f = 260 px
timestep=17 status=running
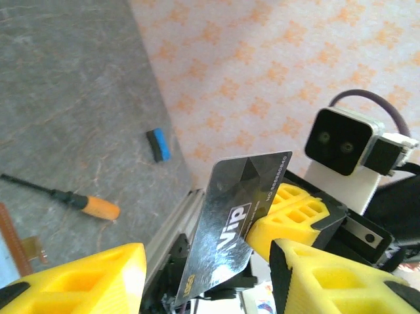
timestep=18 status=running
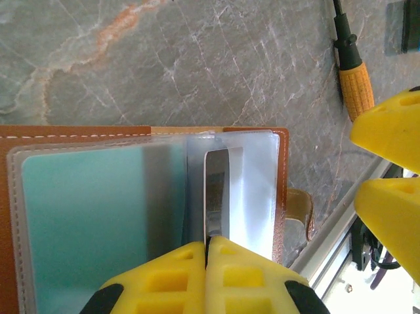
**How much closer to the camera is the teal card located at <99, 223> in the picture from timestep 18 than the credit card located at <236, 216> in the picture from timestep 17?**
0.041 meters

